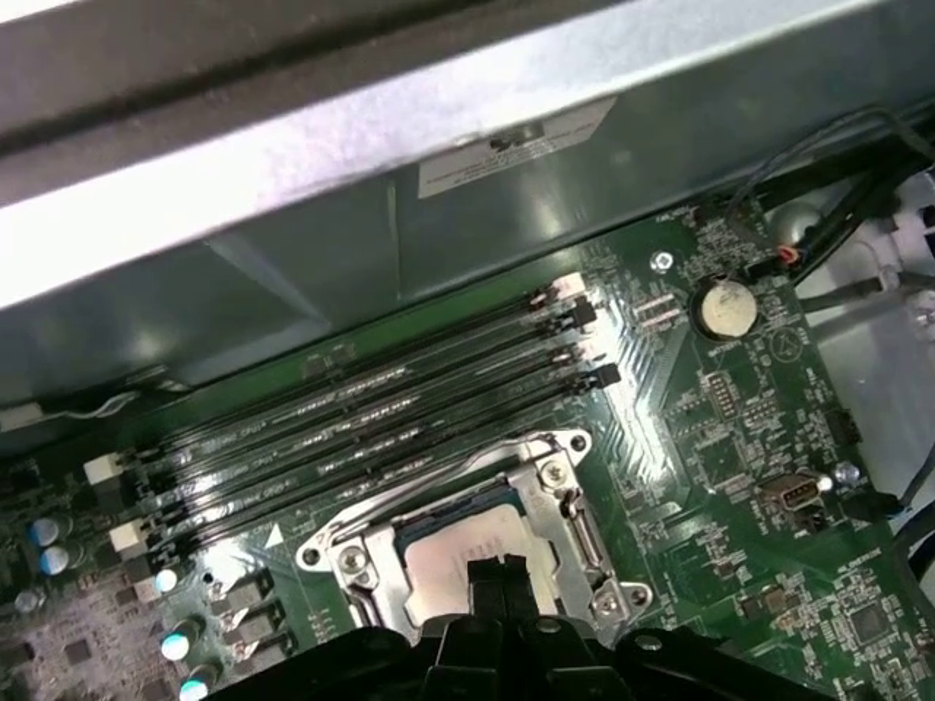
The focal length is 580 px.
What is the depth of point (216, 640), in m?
0.179
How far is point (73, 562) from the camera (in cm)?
17.4
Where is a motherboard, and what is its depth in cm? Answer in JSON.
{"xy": [615, 412], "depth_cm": 19.8}
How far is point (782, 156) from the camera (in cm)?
17.2
